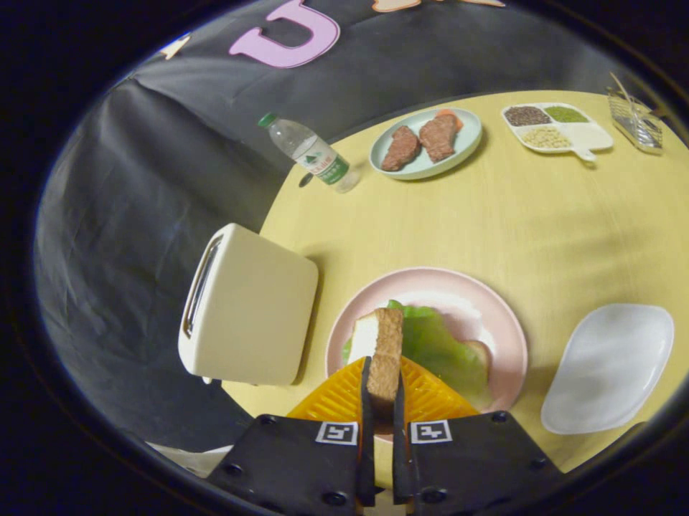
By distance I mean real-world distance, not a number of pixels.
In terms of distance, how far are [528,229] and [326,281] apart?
11.36 inches

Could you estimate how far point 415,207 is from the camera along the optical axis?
310 millimetres

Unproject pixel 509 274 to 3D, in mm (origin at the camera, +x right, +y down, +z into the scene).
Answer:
(159, 17, 188)

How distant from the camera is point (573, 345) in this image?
0.109m

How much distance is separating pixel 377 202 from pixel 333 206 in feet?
0.367

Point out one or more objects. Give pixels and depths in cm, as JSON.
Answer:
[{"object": "round pink plate", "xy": [494, 308], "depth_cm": 17.1}, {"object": "boxy cream toaster", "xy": [250, 304], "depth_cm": 26.7}]

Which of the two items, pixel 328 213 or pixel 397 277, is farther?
pixel 328 213

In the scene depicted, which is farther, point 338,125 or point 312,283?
point 338,125

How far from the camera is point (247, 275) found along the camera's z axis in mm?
269

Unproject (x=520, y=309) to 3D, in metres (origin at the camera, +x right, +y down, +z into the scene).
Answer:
(0.157, 0.054, 0.164)

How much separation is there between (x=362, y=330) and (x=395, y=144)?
0.383 meters

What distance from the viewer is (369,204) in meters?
0.379

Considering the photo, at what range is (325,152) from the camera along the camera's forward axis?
37.0 cm

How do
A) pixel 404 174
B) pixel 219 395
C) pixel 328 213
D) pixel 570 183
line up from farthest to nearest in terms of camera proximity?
pixel 219 395, pixel 328 213, pixel 404 174, pixel 570 183

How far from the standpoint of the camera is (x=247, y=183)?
781 mm

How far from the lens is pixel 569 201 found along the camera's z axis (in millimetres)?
161

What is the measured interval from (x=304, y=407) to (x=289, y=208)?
576 millimetres

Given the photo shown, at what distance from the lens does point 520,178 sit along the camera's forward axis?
0.702ft
